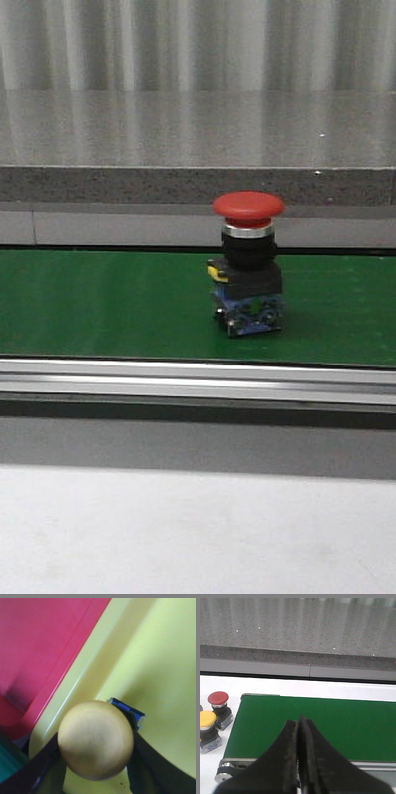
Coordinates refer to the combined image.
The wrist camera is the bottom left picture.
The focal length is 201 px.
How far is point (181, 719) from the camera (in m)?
0.166
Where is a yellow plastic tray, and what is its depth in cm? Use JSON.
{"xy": [176, 679], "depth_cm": 17.0}
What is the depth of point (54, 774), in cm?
8.3
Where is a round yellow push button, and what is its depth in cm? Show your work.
Position in the image: (96, 739)
Edge pixels: (77, 705), (114, 775)
Span in the image = √((114 - 77)² + (775 - 705)²) = 79 px
True span ≈ 3.8 cm
Depth = focal length × true span / span in the image = 201 × 3.8 / 79 = 9.7 cm
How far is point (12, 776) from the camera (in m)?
0.072
